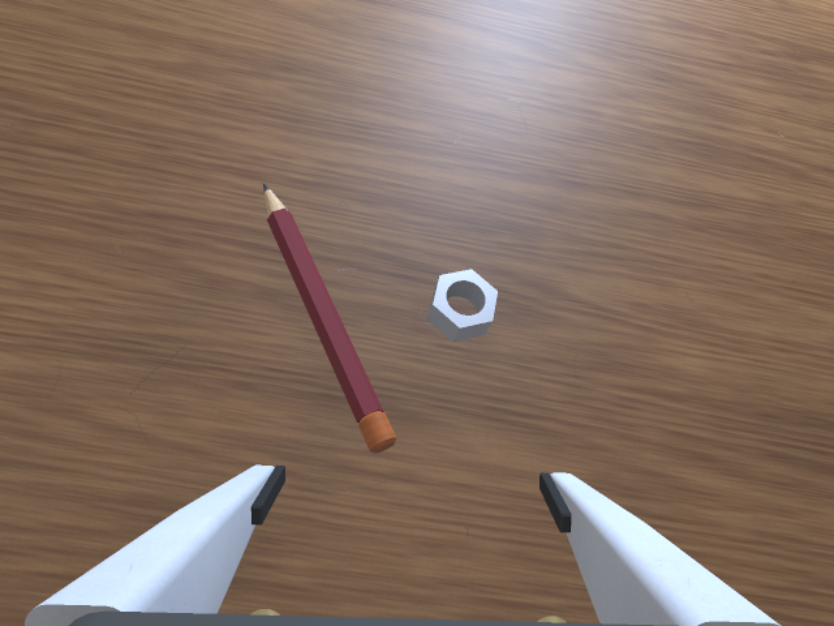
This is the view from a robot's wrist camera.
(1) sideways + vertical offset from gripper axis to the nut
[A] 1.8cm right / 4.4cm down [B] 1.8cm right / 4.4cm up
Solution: B
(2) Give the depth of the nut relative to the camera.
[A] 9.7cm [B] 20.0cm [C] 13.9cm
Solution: B
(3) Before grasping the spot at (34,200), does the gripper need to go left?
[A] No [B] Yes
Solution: B
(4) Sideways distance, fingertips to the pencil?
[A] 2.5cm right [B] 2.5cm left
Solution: B
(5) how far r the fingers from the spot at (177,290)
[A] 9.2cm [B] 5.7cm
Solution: A
